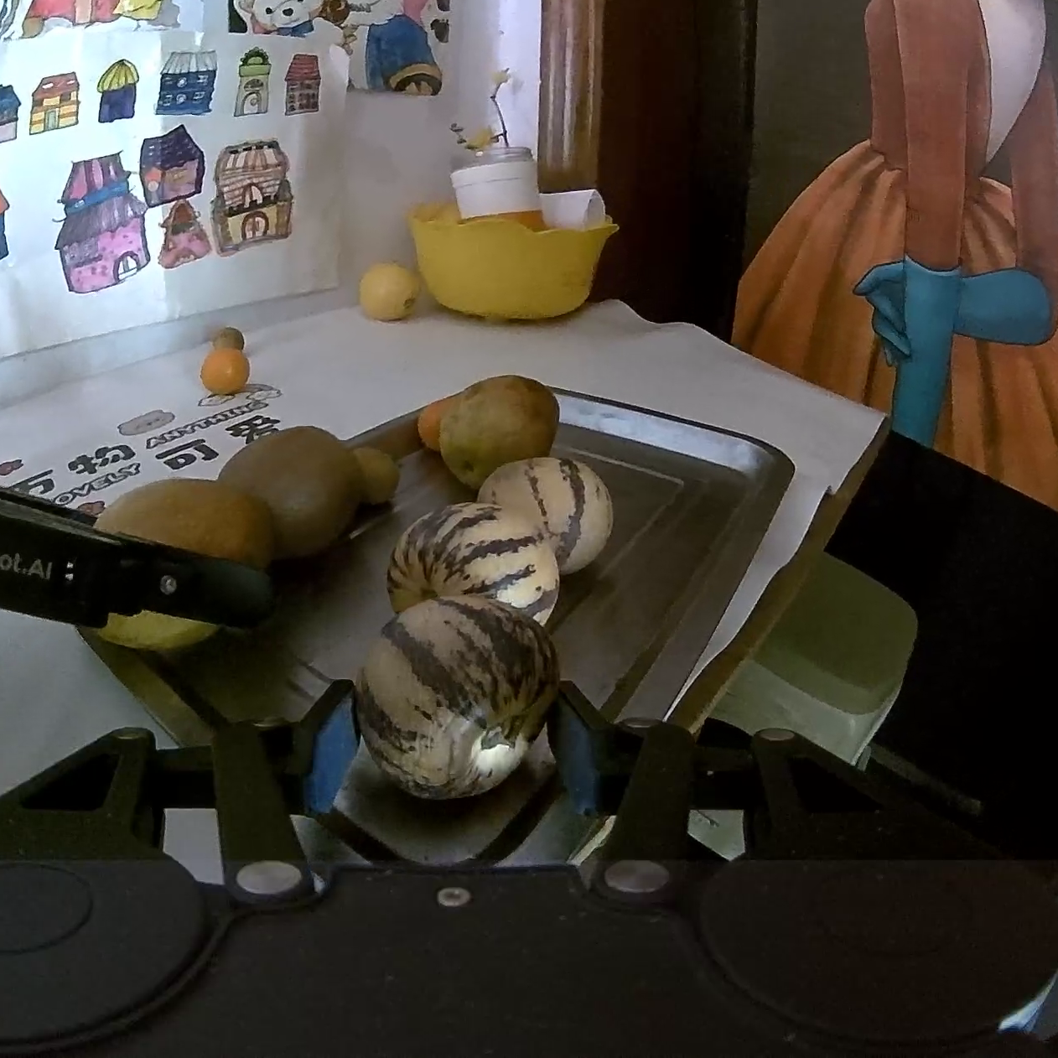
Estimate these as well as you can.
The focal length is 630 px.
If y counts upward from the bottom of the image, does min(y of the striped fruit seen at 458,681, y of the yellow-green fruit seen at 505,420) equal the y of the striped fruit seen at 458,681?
Yes
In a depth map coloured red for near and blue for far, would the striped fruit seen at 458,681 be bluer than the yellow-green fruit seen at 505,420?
No
